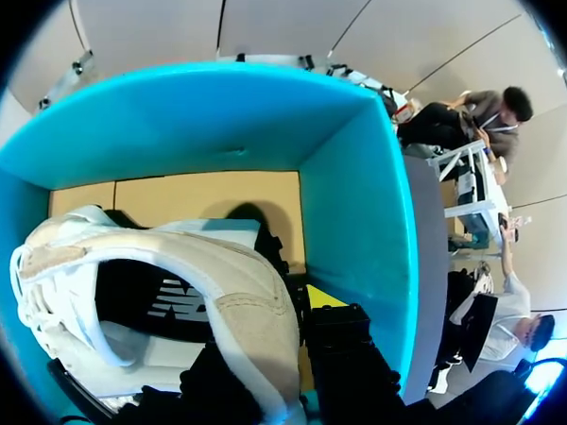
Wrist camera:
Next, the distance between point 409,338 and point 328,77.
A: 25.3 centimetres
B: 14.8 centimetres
B: 14.8 centimetres
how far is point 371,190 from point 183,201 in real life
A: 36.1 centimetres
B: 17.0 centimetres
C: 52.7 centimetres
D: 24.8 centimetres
B: 17.0 centimetres
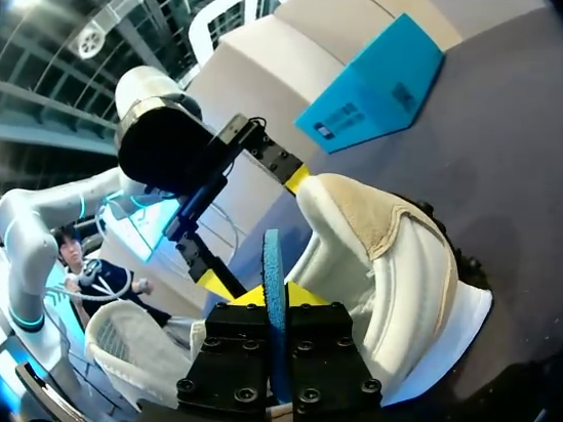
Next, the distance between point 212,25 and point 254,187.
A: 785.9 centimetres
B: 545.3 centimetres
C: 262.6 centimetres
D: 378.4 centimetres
B: 545.3 centimetres
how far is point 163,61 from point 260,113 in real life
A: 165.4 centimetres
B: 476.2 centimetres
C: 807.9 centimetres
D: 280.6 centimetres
B: 476.2 centimetres
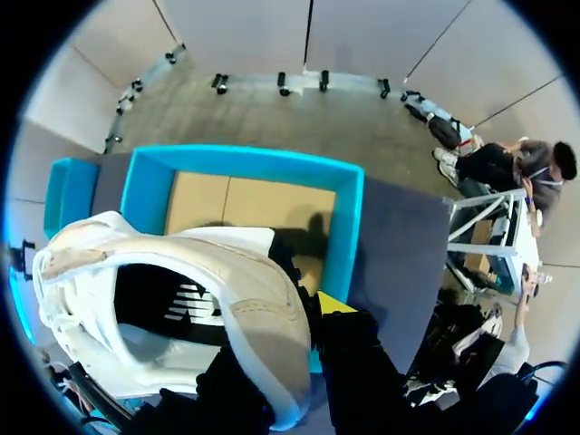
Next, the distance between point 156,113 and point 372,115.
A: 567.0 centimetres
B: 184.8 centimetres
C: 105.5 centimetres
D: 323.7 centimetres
B: 184.8 centimetres
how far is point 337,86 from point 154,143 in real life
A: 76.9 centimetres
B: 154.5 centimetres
B: 154.5 centimetres
